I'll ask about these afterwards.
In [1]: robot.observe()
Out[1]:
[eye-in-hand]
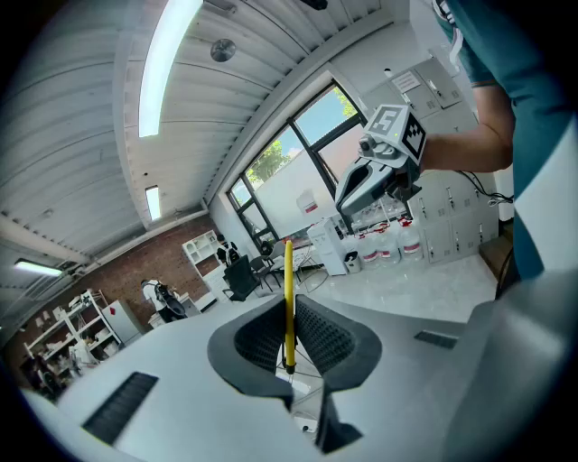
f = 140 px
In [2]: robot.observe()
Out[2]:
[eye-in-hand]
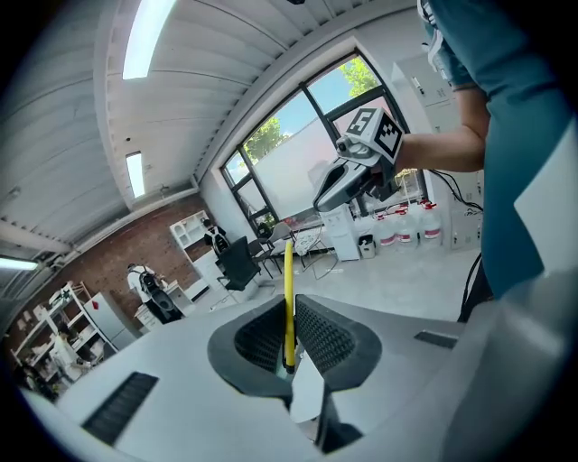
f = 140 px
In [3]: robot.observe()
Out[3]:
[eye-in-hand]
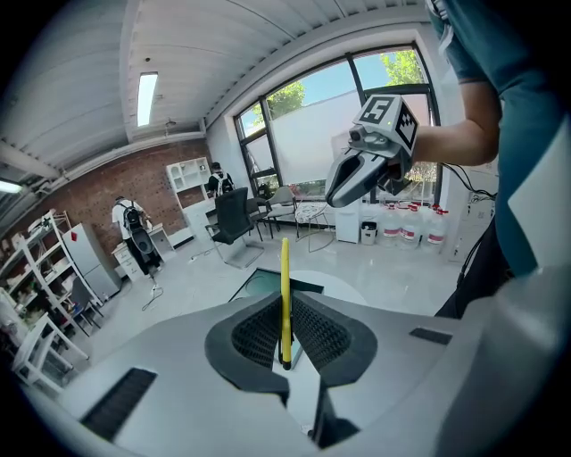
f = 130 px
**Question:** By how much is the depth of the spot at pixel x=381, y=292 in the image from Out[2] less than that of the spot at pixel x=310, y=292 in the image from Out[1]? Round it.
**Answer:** 0.9 m

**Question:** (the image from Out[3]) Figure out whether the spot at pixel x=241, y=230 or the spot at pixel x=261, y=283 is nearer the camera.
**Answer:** the spot at pixel x=261, y=283

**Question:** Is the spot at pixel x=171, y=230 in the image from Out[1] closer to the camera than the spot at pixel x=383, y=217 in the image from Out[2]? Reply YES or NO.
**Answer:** NO

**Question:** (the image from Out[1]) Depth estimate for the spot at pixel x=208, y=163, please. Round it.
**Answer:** 2.7 m

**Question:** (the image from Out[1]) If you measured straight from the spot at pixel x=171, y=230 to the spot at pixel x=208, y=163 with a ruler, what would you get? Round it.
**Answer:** 2.7 m

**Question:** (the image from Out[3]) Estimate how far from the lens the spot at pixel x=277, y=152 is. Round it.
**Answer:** 2.8 m

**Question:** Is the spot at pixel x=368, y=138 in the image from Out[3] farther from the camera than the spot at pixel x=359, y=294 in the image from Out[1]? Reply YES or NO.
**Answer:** NO

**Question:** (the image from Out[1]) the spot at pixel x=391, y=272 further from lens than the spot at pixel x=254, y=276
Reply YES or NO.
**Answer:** NO

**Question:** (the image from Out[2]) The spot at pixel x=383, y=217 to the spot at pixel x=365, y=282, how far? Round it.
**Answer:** 0.9 m

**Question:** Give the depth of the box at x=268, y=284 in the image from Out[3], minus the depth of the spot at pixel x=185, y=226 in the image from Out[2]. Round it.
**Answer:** -2.9 m

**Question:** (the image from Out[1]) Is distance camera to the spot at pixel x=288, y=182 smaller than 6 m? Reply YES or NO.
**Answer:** YES

